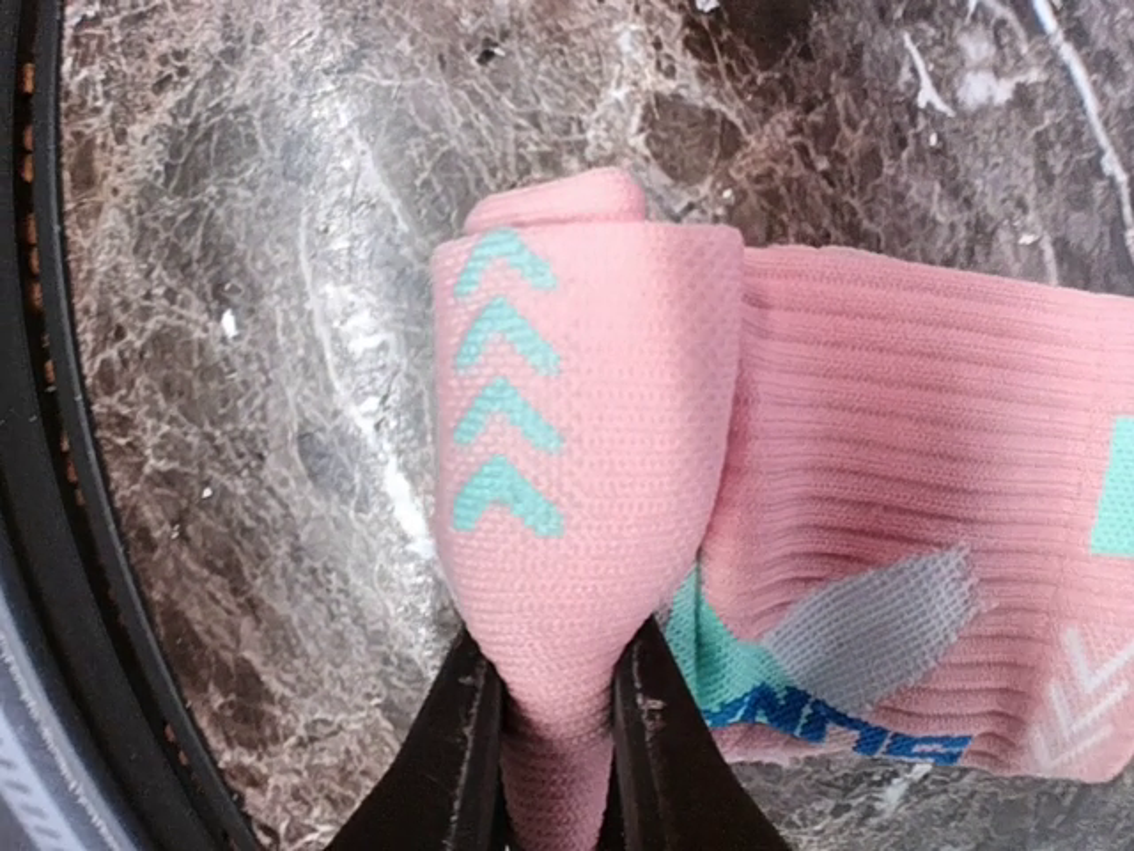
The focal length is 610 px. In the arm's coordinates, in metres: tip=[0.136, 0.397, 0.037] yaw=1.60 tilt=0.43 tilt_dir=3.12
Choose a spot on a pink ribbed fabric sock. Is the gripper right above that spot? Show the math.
Pink ribbed fabric sock: pixel (895, 442)
Where the gripper would land: (557, 643)
Error right in the picture ≈ 0.050 m
Error up in the picture ≈ 0.027 m
Picture right, in the arm's axes = (cos(yaw), sin(yaw)) = (cos(1.60), sin(1.60)) = (-0.029, 1.000)
Picture up, in the arm's axes = (-sin(yaw), cos(yaw)) = (-1.000, -0.029)
Move = error right × picture right + error up × picture up = 0.050 × (-0.029, 1.000) + 0.027 × (-1.000, -0.029) = (-0.028, 0.049) m
New position = tip + move = (0.136, 0.397) + (-0.028, 0.049) = (0.108, 0.446) m
Length of the move = √((-0.028)² + 0.049²) = 0.056 m
Lined up (within 0.02 m)? 0.056 ≥ 0.02, so no
